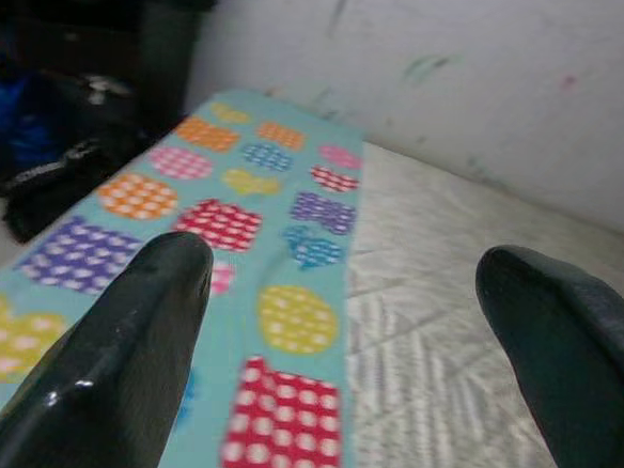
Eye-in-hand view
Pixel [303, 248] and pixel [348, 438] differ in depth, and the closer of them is pixel [348, 438].
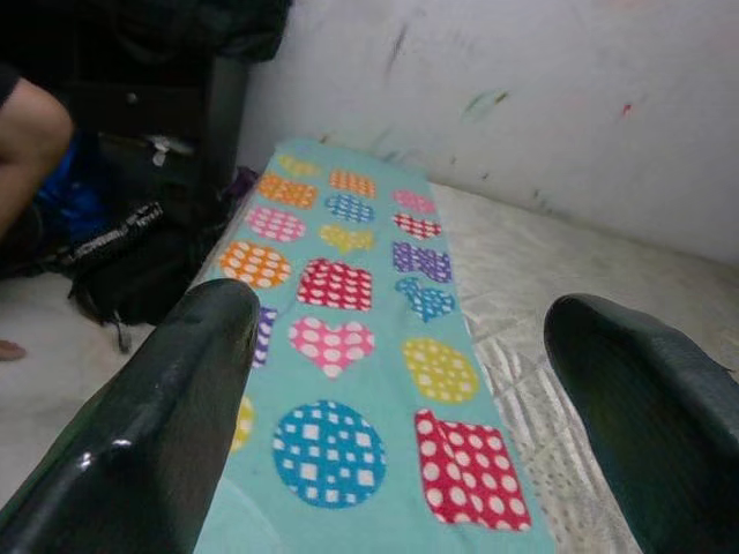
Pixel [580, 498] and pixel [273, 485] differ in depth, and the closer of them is pixel [273, 485].
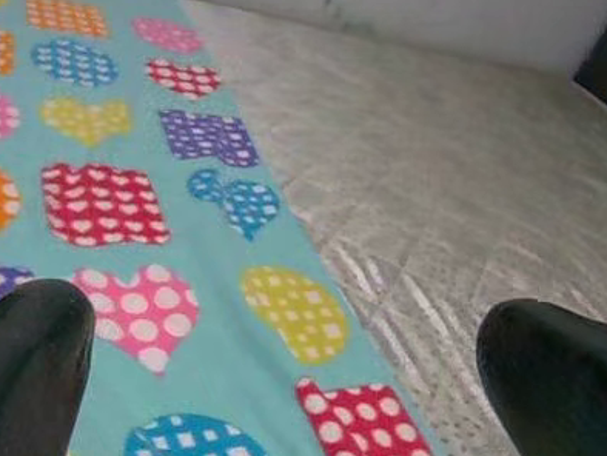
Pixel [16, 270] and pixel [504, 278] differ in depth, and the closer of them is pixel [16, 270].
